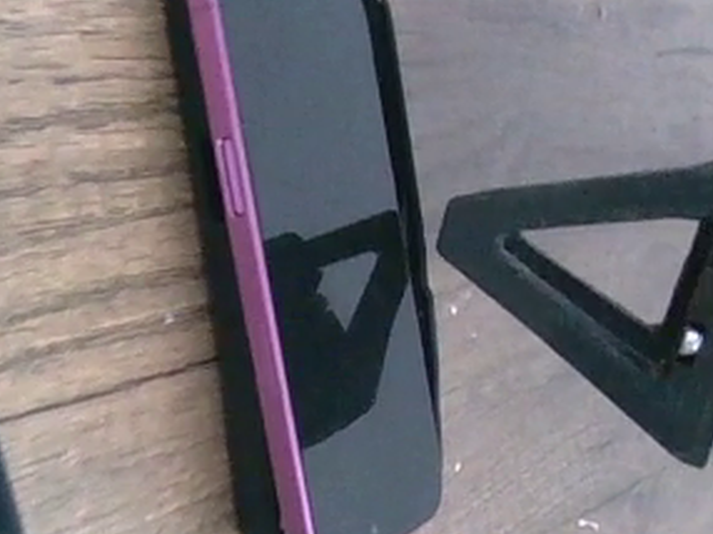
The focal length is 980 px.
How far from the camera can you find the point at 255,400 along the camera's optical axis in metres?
0.227

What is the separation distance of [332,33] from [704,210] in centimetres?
9.9

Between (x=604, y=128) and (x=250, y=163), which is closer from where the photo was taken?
(x=250, y=163)

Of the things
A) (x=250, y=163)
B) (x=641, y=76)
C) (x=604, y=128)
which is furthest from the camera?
(x=641, y=76)

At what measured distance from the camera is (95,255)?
20.9 centimetres

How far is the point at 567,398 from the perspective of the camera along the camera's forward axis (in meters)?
0.372

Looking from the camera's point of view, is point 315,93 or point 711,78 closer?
point 315,93

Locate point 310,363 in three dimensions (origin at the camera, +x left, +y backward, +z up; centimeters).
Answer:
(1.1, -23.1, -2.3)

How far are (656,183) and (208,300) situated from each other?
10.3 cm

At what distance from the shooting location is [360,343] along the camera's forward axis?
24.9cm

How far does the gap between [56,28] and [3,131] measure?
0.089ft

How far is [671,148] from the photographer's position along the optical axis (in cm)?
45.8

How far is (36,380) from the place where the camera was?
0.194 meters

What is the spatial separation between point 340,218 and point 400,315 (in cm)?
3.4

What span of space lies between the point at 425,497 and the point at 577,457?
0.409ft

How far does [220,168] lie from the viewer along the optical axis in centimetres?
21.5

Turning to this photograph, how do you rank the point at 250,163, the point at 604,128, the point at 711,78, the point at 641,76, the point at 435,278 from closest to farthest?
the point at 250,163 → the point at 435,278 → the point at 604,128 → the point at 641,76 → the point at 711,78

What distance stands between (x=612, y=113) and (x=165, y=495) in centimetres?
26.6

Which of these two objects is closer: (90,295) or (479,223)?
(90,295)

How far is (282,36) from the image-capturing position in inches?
9.42

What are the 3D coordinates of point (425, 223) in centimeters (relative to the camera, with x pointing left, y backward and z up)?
(-2.0, -30.7, 1.3)

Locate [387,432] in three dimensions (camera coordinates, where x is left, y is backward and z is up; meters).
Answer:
(-0.008, -0.256, -0.043)

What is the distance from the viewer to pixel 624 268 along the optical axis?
416mm
